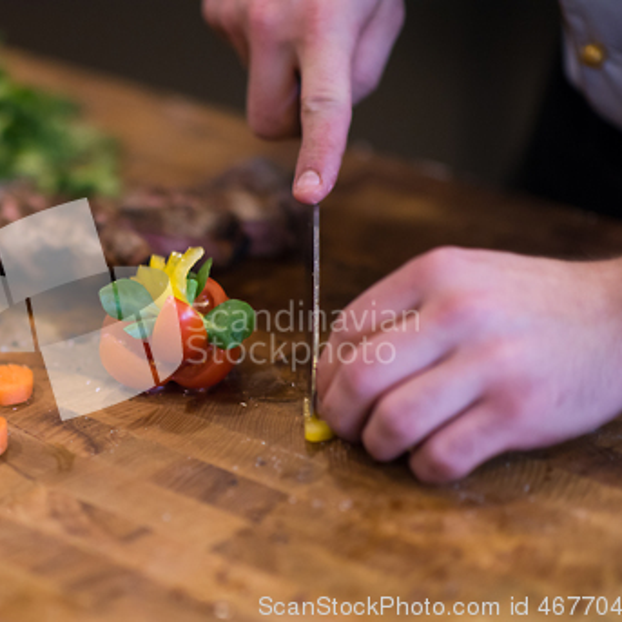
camera range gap pixel (11, 151) over pixel (231, 269) (inches) ... 5.8
pixel (437, 327) range from camera (inches) ... 15.6
the knife distance from viewpoint (inches) ... 17.5
range to the grilled steak (inches) ... 20.9
pixel (466, 443) observed depth (inches) ... 15.4
